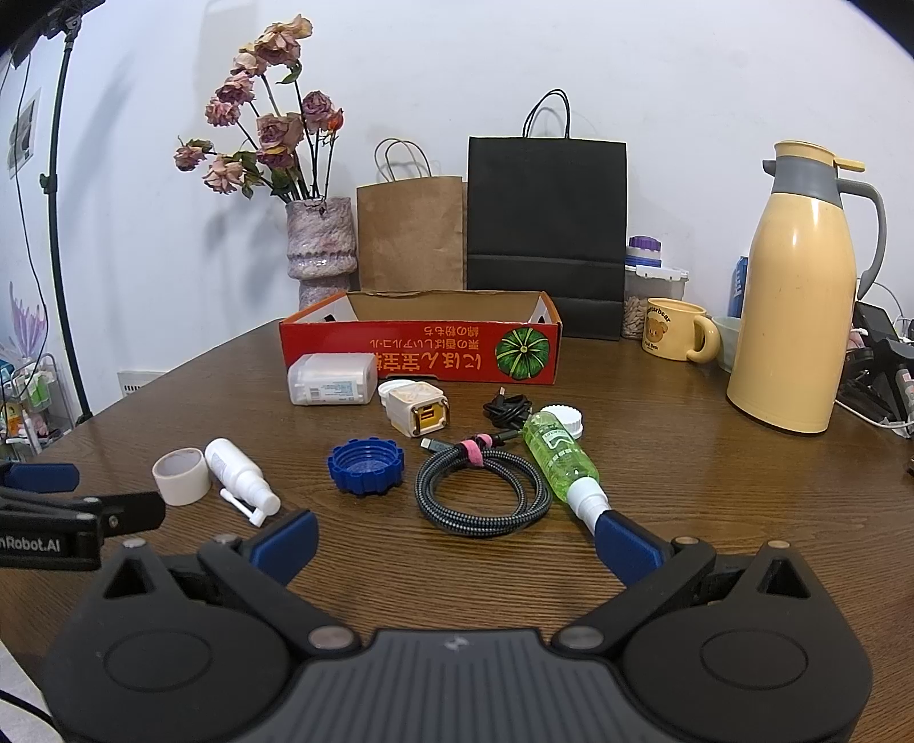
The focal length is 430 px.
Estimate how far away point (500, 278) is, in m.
0.653
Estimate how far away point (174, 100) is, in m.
0.685
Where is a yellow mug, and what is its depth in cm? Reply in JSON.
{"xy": [680, 331], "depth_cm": 54.3}
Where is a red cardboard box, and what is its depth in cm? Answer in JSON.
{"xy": [452, 336], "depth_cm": 45.5}
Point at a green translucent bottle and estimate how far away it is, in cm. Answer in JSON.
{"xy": [572, 475], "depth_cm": 26.1}
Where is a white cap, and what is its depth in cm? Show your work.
Position in the image: (588, 501)
Edge pixels: (575, 514), (603, 491)
Size in pixels = sqrt((603 - 575)^2 + (514 - 491)^2) = 36 px
Actual size ≈ 2.1 cm
Depth = focal length * actual size / size in pixels = 430 * 2.1 / 36 = 25.1 cm
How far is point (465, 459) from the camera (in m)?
0.308
